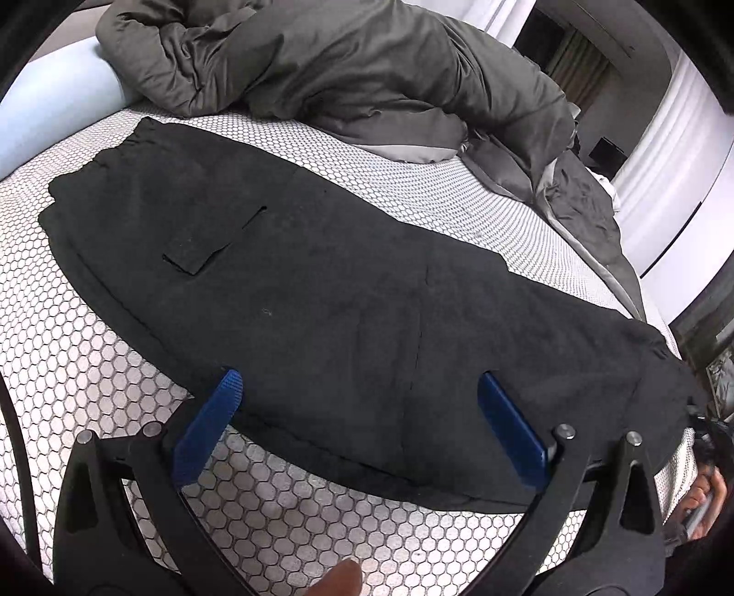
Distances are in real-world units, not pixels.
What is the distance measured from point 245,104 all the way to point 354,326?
454mm

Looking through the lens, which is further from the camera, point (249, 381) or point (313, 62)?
point (313, 62)

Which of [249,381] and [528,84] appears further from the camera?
[528,84]

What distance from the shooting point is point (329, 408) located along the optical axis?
0.511 feet

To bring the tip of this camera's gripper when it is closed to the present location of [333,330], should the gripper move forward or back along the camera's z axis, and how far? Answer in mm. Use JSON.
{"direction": "forward", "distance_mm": 59}

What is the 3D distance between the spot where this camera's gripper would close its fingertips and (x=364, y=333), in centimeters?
6.6

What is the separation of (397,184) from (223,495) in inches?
17.26

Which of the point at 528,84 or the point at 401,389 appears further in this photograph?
the point at 528,84

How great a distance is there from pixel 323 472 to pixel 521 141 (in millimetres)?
753

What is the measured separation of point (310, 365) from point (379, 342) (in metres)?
0.05

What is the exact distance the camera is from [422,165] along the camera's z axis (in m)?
0.50

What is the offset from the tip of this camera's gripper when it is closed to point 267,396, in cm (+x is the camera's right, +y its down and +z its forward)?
(-5.3, 2.6, 1.7)

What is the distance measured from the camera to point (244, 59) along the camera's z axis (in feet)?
1.00

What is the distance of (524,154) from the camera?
0.56 m

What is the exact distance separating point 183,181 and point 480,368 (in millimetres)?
324

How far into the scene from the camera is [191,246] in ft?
0.62

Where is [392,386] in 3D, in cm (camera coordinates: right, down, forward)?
(2.1, 6.3, 17.9)

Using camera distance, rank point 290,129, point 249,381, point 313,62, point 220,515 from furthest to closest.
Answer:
point 290,129
point 313,62
point 249,381
point 220,515

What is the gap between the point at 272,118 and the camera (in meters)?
0.42

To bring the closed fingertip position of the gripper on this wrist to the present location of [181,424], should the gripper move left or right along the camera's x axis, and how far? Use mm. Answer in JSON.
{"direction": "left", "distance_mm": 55}

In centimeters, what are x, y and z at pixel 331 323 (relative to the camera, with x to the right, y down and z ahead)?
(-2.0, 2.3, 19.3)

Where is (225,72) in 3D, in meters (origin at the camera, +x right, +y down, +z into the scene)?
(-0.222, -0.358, 0.321)

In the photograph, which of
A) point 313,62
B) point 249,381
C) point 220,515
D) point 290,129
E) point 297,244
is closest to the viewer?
point 220,515

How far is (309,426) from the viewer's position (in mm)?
146

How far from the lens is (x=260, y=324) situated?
174 mm

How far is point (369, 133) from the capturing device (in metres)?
0.45

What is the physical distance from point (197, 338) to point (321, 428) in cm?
9.2
